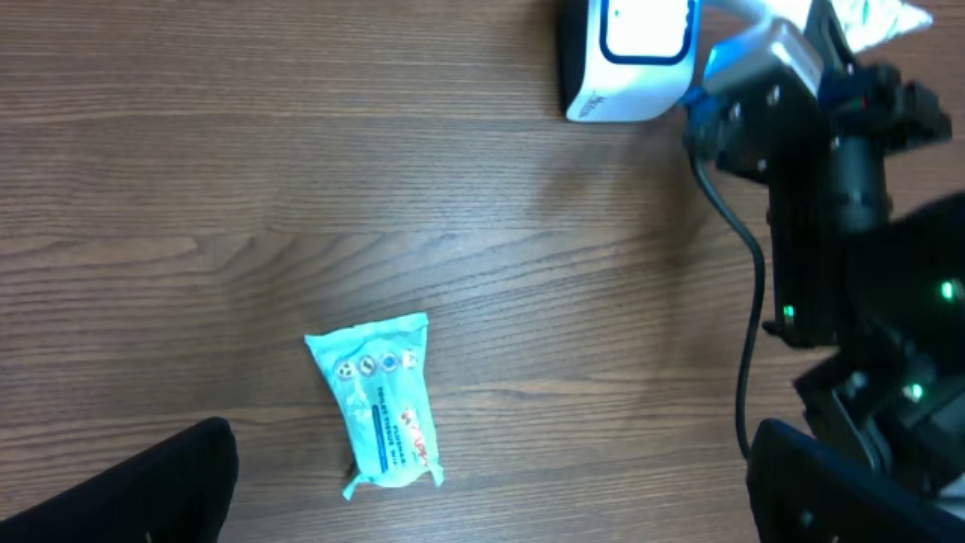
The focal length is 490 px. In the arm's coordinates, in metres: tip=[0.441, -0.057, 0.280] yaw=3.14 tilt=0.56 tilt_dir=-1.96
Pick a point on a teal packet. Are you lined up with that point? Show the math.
Teal packet: pixel (370, 355)
Spot straight below the gripper: (399, 340)
Offset right in the picture ≈ -0.021 m
Offset up in the picture ≈ -0.010 m
Picture right, in the arm's axes = (cos(yaw), sin(yaw)) = (cos(3.14), sin(3.14)) = (-1.000, 0.002)
Picture up, in the arm's axes = (-sin(yaw), cos(yaw)) = (-0.002, -1.000)
Move = offset right · picture right + offset up · picture up = -0.021 · (-1.000, 0.002) + (-0.010) · (-0.002, -1.000) = (0.021, 0.010) m
New position = tip + move = (0.441, -0.057) + (0.021, 0.010) = (0.462, -0.047) m
Length of the move = √(0.021² + 0.010²) = 0.023 m
Lined up (within 0.02 m)? 0.023 ≥ 0.02, so no
